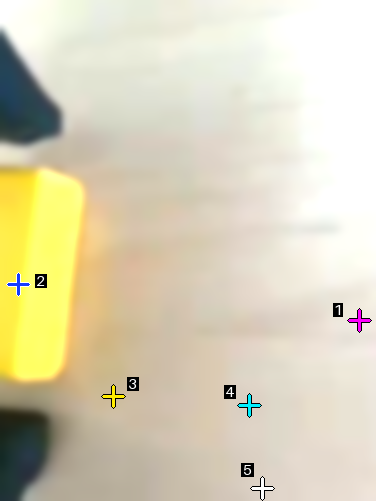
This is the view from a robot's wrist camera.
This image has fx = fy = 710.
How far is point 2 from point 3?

Close to 2.4cm.

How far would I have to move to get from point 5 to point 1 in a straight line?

approx 2.6cm

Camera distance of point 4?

Somewhere near 9.8cm.

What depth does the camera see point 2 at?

Around 8.9cm.

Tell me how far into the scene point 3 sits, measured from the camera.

10.3cm.

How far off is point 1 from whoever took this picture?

I'd estimate 9.6cm.

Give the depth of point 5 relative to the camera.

Point 5 sits about 9.6cm away.

